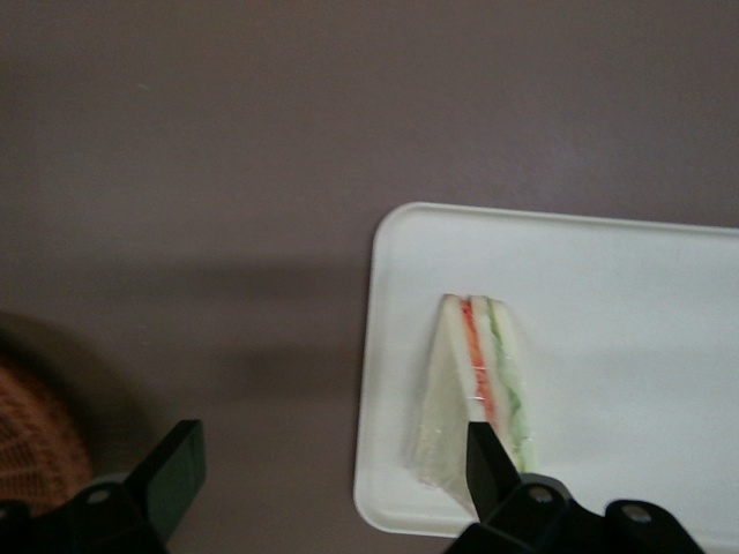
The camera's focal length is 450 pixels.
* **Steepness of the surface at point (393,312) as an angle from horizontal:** 2 degrees
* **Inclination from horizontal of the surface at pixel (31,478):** 15 degrees
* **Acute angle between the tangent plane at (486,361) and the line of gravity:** 41 degrees
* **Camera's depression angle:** 83 degrees
